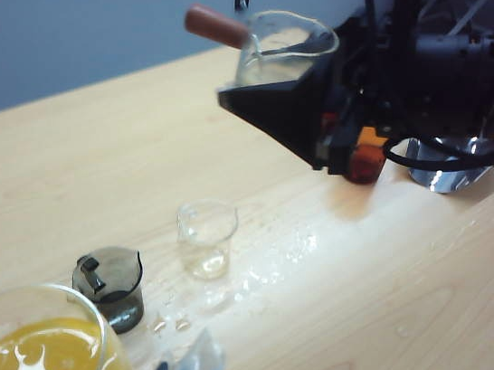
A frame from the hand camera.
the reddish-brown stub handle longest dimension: 4.6 cm
